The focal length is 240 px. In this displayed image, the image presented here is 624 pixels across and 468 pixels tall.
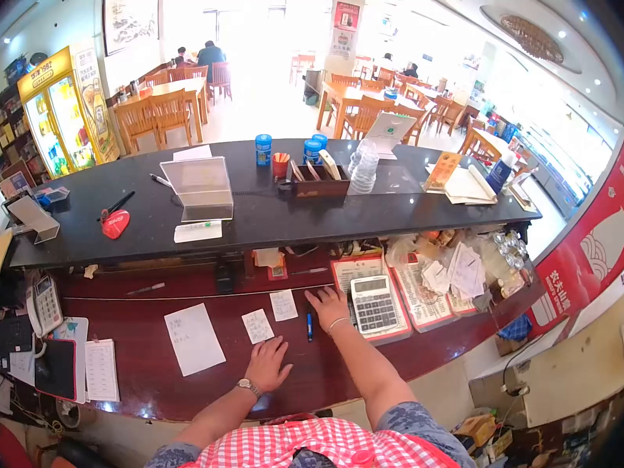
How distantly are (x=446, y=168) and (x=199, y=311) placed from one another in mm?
884

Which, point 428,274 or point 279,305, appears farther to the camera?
point 428,274

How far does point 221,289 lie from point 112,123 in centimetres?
275.5

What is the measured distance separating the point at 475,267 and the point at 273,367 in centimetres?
81.6

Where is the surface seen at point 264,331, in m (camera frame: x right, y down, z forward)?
(-0.124, 0.263, 0.600)

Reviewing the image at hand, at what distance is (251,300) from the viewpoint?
2.143ft

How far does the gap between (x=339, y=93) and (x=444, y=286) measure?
2.617 m

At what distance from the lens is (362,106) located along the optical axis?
2276mm

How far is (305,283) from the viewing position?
713 mm

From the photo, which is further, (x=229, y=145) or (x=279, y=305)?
(x=229, y=145)

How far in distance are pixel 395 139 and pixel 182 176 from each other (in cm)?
72.6

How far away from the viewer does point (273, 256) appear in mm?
763

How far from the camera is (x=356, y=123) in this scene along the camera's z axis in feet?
8.600

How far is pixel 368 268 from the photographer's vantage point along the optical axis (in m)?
0.781

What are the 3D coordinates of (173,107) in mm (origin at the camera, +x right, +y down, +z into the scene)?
(-1483, -1411, 2032)

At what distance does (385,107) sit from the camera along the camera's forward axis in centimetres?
226.2

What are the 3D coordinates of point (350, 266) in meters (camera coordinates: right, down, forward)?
(0.127, 0.106, 0.779)

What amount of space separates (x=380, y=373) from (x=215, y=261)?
1.802ft

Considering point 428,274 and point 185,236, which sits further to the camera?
point 428,274

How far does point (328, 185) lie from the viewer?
0.637 metres

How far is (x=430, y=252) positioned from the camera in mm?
850
